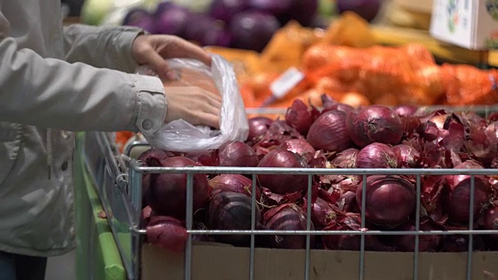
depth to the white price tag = 3.01 metres
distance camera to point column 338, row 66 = 3.12 metres
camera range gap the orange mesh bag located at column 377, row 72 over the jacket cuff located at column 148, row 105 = 1.31 metres
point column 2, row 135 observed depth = 1.81 metres
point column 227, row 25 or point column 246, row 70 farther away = point column 227, row 25
